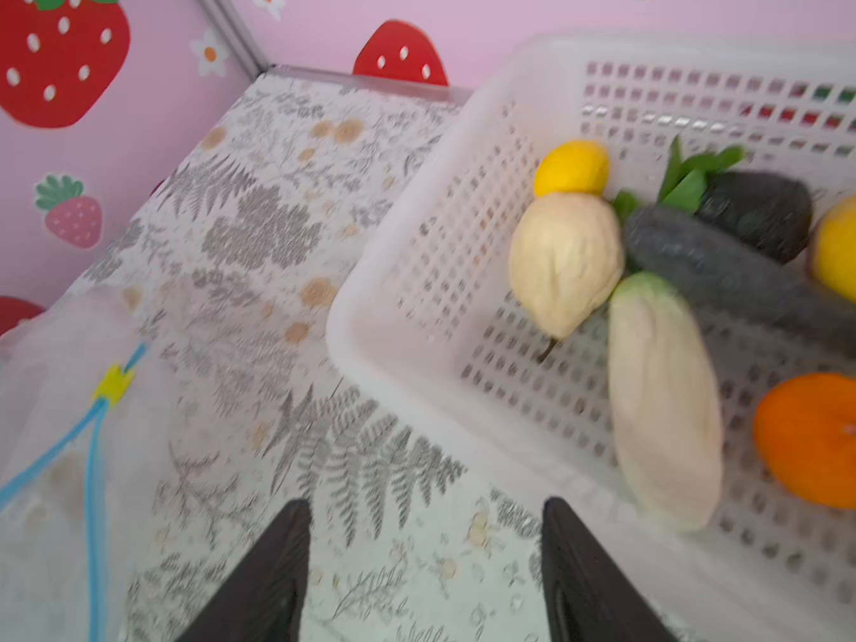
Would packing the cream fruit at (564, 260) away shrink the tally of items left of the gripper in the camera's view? No
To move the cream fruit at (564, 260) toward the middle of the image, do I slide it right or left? Left
